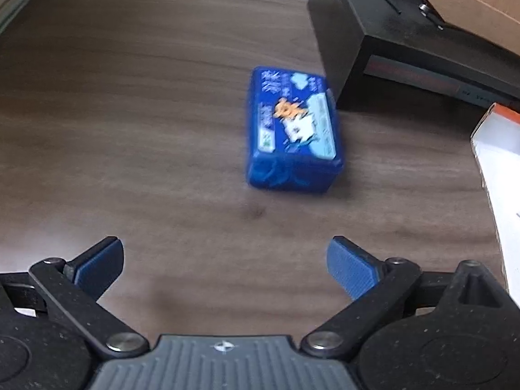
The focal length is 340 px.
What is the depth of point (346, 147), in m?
0.249
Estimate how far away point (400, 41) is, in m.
0.217
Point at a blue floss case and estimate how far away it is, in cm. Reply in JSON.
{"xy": [295, 144], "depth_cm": 20.1}
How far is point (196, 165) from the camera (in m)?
0.224
